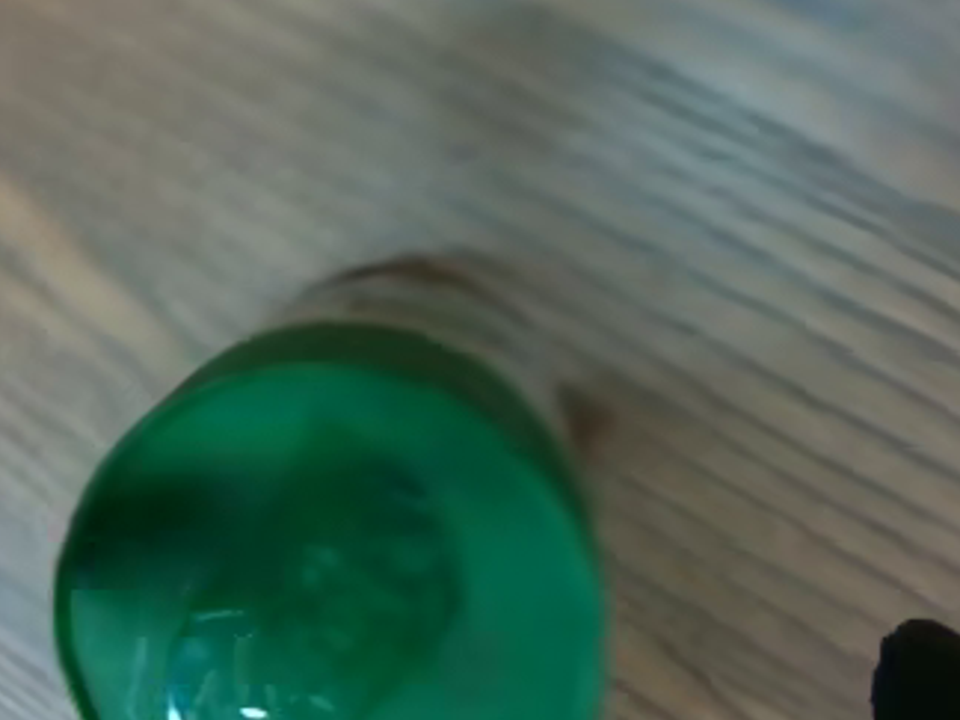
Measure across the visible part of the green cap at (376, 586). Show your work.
True size ≈ 6.1 cm
Edge pixels: (57, 586), (597, 586)
Size in the image = 597 − 57 = 540 px
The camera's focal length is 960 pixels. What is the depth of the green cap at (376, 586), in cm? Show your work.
Depth = focal length × true size ÷ size in the image = 960 × 6.1 ÷ 540 = 10.8 cm
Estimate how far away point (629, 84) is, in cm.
18.0
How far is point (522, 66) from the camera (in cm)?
18.2
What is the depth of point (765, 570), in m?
0.19
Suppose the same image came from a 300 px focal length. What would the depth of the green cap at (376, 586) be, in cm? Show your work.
Depth = focal length × true size ÷ size in the image = 300 × 6.1 ÷ 540 = 3.4 cm
